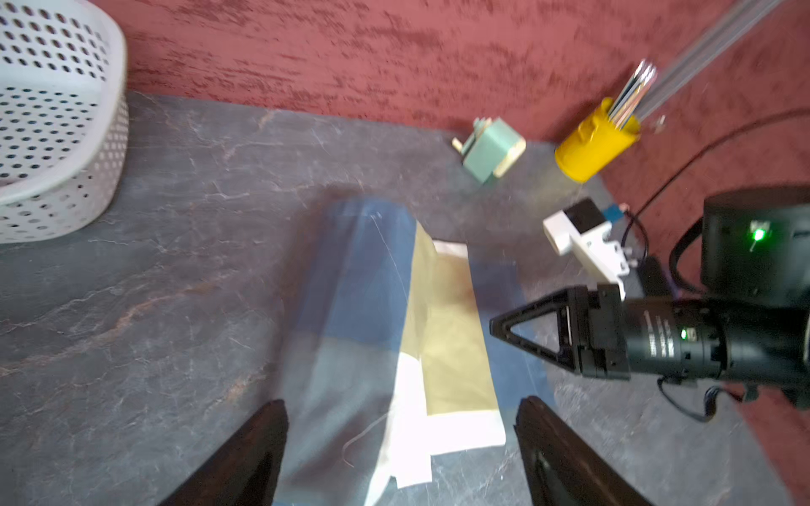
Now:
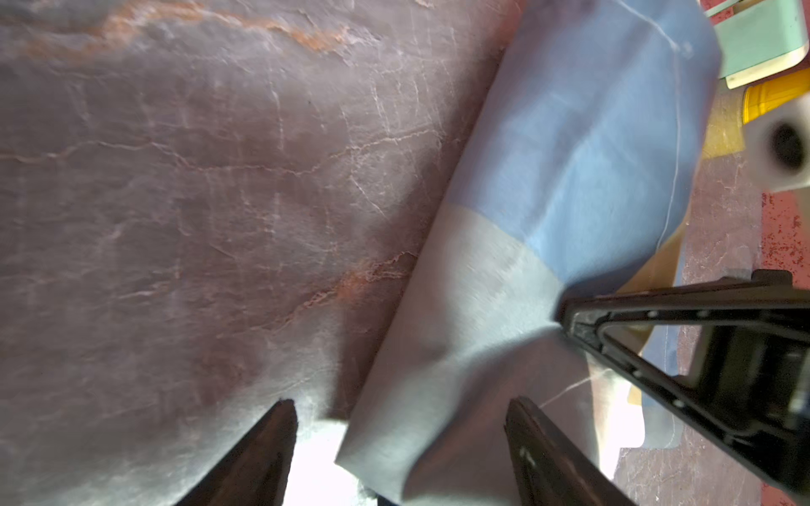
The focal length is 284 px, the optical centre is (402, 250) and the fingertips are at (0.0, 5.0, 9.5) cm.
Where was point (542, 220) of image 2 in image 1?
[329, 319]
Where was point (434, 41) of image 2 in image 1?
[270, 254]
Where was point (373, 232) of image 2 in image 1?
[246, 359]
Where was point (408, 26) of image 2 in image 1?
[253, 256]
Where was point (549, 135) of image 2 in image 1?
[325, 283]
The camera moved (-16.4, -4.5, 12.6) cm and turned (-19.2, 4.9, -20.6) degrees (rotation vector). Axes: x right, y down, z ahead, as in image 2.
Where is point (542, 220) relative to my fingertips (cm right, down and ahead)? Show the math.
Match in image 1: (329, 319)
Lens distortion: small
Corrected for the turn = (329, 319) rotated by (19.2, -4.9, 20.6) degrees = (301, 190)
Shift in x = 301 - 542 = -241 px
Pixels from centre = 301 - 402 = -101 px
Depth = (focal length * move right - pixels from centre * move ahead) / shift = (284 * (-16.4) - (-101) * 12.6) / (-241) = (-4657.6 - (-1272.6)) / (-241) = -3385 / (-241) = 14.0 cm
Right of the camera = (x - centre x) * depth / focal length = (542 - 402) * 14.0 / 284 = 6.9 cm
Down from the camera = (y - centre y) * depth / focal length = (220 - 250) * 14.0 / 284 = -1.5 cm
Offset = (right, down, depth) - fingertips = (6.9, -1.5, 14.0) - (0.0, 5.0, 9.5) = (6.9, -6.5, 4.5) cm
Between the fingers? no
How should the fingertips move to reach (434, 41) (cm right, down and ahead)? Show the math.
Match in image 1: (270, 254)
Lens distortion: small
Corrected for the turn = (270, 254) rotated by (19.2, -4.9, 20.6) degrees = (253, 96)
Shift in x = 253 - 434 = -181 px
Pixels from centre = 253 - 402 = -149 px
Depth = (focal length * move right - pixels from centre * move ahead) / shift = (284 * (-16.4) - (-149) * 12.6) / (-181) = (-4657.6 - (-1877.4)) / (-181) = -2780.2 / (-181) = 15.4 cm
Right of the camera ~ 1.7 cm
Down from the camera ~ -10.6 cm
Offset = (right, down, depth) - fingertips = (1.7, -10.6, 15.4) - (0.0, 5.0, 9.5) = (1.7, -15.6, 5.9) cm
Between the fingers? no
